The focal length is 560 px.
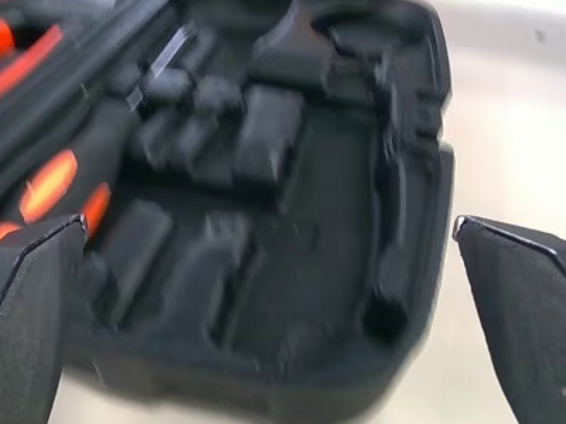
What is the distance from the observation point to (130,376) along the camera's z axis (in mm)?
130

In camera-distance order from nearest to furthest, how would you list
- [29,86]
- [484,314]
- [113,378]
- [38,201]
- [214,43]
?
[484,314]
[113,378]
[38,201]
[29,86]
[214,43]

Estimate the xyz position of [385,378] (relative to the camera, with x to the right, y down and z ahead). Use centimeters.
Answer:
(2.3, 3.8, 13.1)

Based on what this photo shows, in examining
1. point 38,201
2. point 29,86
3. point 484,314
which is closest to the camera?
point 484,314

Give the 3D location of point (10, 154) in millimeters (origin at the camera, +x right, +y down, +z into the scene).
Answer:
(-90, -19, 175)

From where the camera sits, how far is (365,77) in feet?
0.806

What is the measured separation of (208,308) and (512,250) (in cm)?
7.7

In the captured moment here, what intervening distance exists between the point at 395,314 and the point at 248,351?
0.039 m

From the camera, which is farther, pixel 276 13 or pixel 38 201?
pixel 276 13

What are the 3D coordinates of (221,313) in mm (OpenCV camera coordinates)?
(-16, 26, 144)

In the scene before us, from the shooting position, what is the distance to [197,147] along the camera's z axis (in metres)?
0.198

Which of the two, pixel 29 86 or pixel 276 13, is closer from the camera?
pixel 29 86

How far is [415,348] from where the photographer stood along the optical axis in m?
0.133

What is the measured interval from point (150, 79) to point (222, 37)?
66 mm

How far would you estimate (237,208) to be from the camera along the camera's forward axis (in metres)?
0.192

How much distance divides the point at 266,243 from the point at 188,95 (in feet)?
0.250

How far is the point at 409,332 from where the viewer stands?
0.136 m

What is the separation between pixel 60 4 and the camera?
0.887 ft

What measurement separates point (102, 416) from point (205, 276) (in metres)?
0.043

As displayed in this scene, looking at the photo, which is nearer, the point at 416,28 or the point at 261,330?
the point at 261,330

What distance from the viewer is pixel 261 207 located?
0.630 ft

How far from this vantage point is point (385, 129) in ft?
0.712
